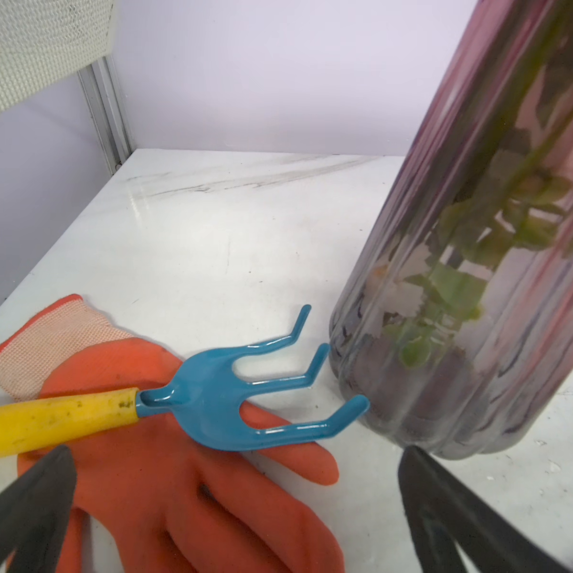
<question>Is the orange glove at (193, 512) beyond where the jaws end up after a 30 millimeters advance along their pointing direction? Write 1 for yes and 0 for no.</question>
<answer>0</answer>
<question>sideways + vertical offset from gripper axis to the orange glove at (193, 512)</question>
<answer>The gripper should go 2.1 centimeters to the left and 5.6 centimeters down.</answer>
